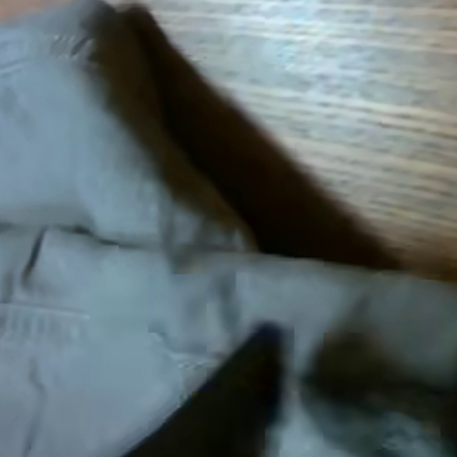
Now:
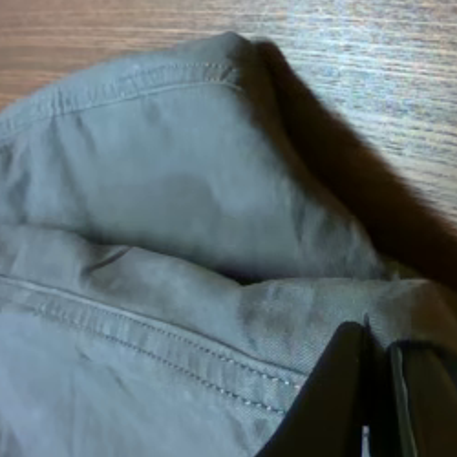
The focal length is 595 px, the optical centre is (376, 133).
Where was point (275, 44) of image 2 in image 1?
[147, 7]
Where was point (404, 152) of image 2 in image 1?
[311, 135]
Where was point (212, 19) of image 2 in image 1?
out of view
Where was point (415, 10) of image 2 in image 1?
out of view
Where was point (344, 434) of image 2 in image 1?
on the gripper
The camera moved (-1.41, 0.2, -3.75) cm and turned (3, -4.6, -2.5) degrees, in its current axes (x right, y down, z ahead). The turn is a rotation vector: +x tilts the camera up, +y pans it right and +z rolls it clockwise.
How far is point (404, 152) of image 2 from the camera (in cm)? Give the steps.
In image 1: (311, 135)
Lens distortion: small
With the camera's turn undone = (311, 135) rotated by (-3, 4.6, 2.5) degrees = (358, 164)
Disparity in x = 358 - 404 = -46 px
Pixels from centre = 358 - 376 = -18 px
Depth = (focal length · move right - pixels from centre · move ahead) / disparity = (595 · (-1.41) - (-18) · (-3.75)) / (-46) = (-838.95 - 67.5) / (-46) = -906.45 / (-46) = 19.7 cm
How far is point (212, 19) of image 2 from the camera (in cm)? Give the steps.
In image 1: out of view, so can't triangulate
Depth by eye ≈ 24.8 cm
